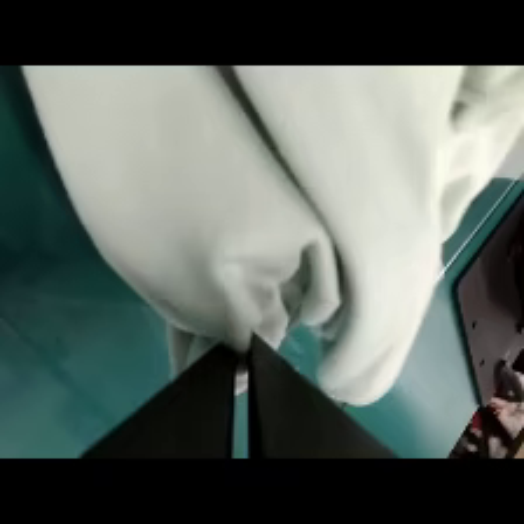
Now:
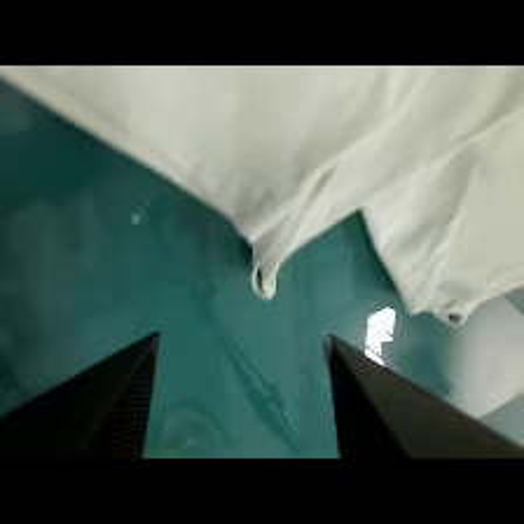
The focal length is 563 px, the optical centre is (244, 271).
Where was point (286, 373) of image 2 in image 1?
out of view
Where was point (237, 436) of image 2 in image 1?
out of view
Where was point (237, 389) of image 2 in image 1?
out of view
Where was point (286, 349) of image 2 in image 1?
out of view
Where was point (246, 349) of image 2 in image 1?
out of view
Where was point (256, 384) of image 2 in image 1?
out of view
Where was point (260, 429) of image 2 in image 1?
out of view
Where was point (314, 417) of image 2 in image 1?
out of view
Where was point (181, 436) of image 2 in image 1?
out of view
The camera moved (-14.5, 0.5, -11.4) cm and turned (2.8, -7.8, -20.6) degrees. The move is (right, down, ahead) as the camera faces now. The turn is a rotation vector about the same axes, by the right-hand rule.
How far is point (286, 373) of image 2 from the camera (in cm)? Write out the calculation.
Same point in image 1: out of view, so can't triangulate
Estimated depth ≈ 34.1 cm
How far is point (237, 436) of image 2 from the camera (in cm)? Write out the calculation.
Same point in image 1: out of view, so can't triangulate
Estimated depth ≈ 33.8 cm
